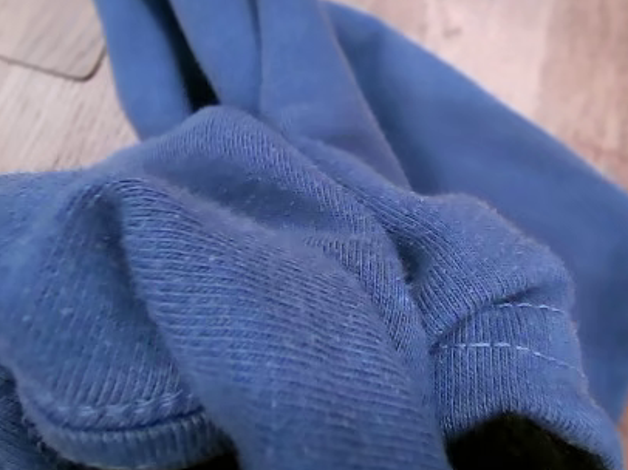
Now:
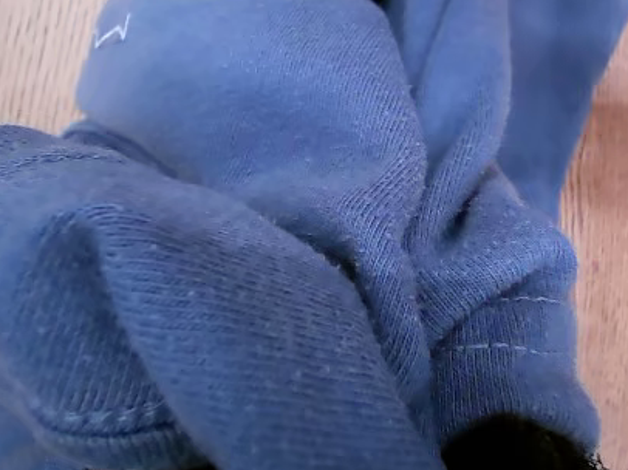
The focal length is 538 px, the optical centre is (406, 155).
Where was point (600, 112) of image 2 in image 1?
out of view
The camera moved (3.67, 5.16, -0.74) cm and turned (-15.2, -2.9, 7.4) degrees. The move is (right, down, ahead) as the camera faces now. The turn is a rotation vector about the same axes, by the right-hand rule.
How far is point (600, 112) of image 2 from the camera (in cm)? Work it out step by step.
Same point in image 1: out of view, so can't triangulate
Depth ≈ 28.3 cm
